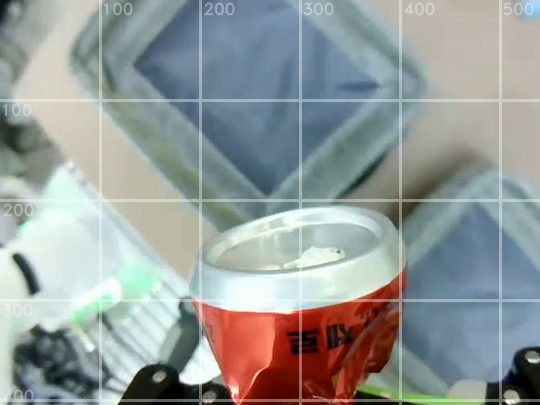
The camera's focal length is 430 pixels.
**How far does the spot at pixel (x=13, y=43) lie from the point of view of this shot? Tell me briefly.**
About 60.0 inches from the camera.

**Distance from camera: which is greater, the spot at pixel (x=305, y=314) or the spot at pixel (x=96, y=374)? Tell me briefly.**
The spot at pixel (x=96, y=374), I'd say.

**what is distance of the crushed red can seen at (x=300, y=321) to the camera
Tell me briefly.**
Around 3.2 inches.

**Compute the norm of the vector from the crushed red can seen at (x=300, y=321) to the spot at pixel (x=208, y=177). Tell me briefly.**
approx 14.6 inches

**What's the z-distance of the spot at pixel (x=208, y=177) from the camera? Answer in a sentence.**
I'd say 17.4 inches.

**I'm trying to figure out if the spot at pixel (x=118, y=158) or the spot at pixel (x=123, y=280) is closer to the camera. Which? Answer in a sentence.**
The spot at pixel (x=118, y=158) is closer to the camera.

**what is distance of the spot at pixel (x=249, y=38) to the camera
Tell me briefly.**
Close to 16.4 inches.

